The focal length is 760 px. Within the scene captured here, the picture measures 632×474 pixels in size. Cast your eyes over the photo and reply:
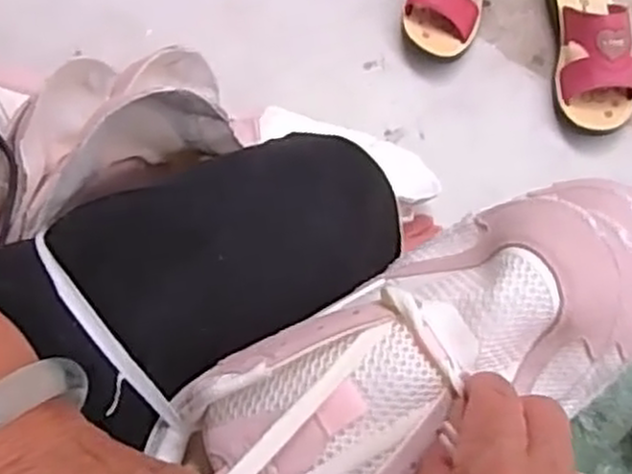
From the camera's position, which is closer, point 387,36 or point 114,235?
point 114,235

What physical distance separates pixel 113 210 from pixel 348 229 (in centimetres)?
12.0

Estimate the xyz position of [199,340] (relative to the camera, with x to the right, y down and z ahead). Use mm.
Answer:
(-53, 47, 347)

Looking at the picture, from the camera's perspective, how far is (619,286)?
13.31 inches

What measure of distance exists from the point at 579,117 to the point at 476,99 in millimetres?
111

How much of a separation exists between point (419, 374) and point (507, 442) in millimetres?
65

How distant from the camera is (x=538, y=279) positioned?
327 millimetres

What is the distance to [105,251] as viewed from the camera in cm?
36.3

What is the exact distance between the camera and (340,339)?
12.93 inches

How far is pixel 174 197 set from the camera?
1.235ft

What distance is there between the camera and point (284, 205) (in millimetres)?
360

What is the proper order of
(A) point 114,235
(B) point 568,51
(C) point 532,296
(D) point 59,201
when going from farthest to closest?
(B) point 568,51 → (D) point 59,201 → (A) point 114,235 → (C) point 532,296

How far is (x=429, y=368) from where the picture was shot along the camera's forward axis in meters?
0.328

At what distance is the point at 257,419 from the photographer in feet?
1.071

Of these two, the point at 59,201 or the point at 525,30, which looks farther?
the point at 525,30

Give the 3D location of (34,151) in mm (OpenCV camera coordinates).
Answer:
(-187, -57, 492)

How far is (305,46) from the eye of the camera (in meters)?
0.886

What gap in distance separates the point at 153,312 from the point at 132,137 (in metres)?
0.149

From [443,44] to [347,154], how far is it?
50.7 centimetres

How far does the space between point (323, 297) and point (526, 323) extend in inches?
3.62

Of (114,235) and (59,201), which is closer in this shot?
(114,235)

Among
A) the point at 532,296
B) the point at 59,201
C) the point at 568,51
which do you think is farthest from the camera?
the point at 568,51

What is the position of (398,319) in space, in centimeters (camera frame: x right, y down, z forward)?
(3.5, 3.6, 33.4)
